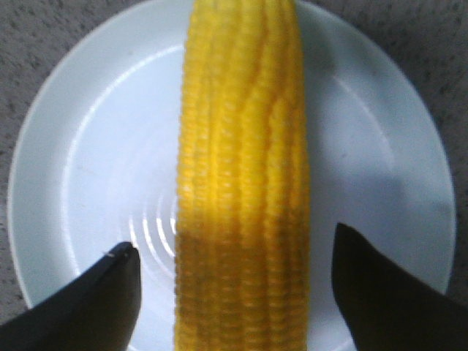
Which way should the gripper move sideways to line up with the plate at pixel 93,178, left or right?
left
The corn at pixel 243,237 is the target. Which way does the plate at pixel 93,178 have to move in the image to reach it, right or left?
right
versus the plate at pixel 93,178, is the corn at pixel 243,237 farther or closer in camera depth?
closer
Down or up: in the picture, where is the plate at pixel 93,178 compared with the corn at pixel 243,237?
up
